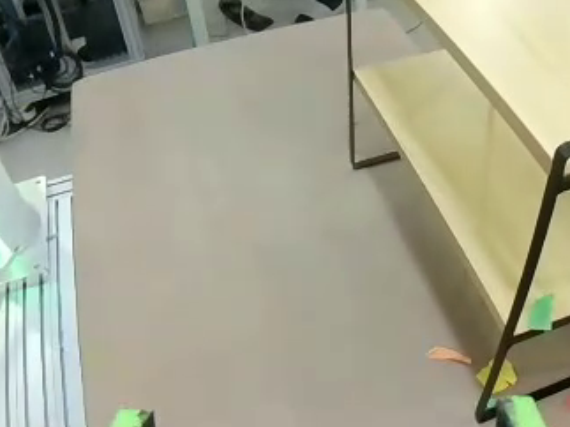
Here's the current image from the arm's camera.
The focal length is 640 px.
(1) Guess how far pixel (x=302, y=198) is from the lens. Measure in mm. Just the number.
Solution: 839
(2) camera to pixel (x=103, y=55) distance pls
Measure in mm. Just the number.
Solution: 2581
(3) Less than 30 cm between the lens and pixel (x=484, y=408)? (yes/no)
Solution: no
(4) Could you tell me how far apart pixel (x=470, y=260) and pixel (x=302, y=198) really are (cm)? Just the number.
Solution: 33.2
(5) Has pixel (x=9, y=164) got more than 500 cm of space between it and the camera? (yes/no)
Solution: no
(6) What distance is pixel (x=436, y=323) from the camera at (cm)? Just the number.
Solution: 68.9
